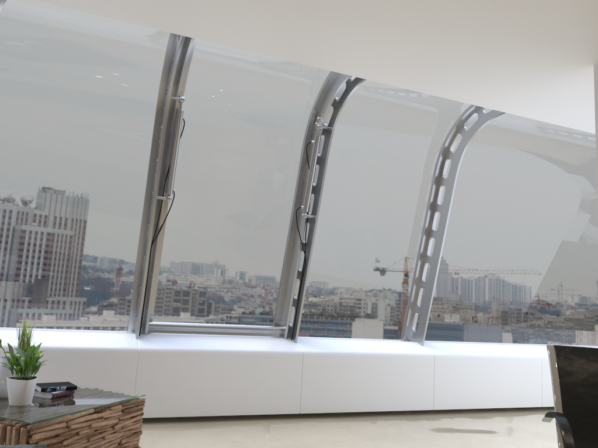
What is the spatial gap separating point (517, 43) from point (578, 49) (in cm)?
43

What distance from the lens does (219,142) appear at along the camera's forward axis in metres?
4.94

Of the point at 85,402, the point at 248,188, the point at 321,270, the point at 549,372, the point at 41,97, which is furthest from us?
the point at 549,372

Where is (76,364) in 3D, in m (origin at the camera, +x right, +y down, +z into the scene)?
(-1.83, 1.16, 4.28)

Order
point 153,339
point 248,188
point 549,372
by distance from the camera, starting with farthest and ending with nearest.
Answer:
point 549,372 > point 248,188 > point 153,339

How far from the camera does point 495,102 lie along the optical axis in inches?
175

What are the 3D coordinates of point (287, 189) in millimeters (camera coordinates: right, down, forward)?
(-116, -353, 5257)

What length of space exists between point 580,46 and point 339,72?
1661 millimetres

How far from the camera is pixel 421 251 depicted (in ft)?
19.4

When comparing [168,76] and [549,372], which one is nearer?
[168,76]

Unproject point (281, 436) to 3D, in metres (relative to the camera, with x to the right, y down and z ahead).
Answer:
(-0.14, 1.77, 4.31)

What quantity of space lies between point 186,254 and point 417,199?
2613 mm

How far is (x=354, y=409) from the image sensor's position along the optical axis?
5167 mm

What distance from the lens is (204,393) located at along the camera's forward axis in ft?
15.2

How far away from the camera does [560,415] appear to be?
8.28 feet

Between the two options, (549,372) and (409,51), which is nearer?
(409,51)

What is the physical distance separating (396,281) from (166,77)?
3.28 meters

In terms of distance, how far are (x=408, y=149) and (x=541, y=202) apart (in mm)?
2069

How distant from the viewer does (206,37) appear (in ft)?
11.8

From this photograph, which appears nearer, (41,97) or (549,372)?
(41,97)

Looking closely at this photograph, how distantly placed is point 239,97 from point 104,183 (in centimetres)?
146

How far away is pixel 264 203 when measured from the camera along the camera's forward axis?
17.1 ft

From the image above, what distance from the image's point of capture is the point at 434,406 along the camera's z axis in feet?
18.1
